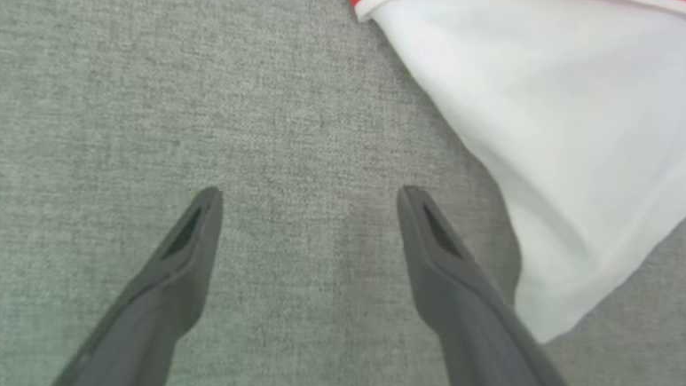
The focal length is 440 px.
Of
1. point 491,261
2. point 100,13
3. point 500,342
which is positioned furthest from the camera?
point 491,261

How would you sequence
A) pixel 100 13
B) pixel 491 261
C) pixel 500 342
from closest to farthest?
pixel 500 342 → pixel 100 13 → pixel 491 261

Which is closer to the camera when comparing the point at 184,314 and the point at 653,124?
the point at 184,314

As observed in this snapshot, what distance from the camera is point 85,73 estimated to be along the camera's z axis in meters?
0.107

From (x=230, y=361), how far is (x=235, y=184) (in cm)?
4.8

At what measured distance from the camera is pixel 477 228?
13.6 cm

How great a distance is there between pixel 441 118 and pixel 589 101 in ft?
0.141

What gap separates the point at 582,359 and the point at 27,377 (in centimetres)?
16.4

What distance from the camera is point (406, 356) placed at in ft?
0.421

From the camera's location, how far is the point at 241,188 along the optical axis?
11.7 cm

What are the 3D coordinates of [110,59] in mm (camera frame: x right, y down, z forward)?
(-63, -36, 110)

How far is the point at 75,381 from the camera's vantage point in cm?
5.8

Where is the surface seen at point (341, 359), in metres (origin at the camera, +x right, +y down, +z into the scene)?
(-0.001, 0.047, 0.122)

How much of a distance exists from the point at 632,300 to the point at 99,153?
0.579 feet

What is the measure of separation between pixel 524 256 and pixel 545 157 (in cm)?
2.9

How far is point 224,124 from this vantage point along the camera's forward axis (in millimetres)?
117

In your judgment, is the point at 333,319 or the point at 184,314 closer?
the point at 184,314

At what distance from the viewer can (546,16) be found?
133 millimetres

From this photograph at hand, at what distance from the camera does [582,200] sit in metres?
0.129

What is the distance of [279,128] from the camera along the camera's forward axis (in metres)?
0.122

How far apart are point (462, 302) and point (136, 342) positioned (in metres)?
0.055

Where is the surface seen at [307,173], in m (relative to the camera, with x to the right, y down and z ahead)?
(-0.010, -0.006, 0.123)
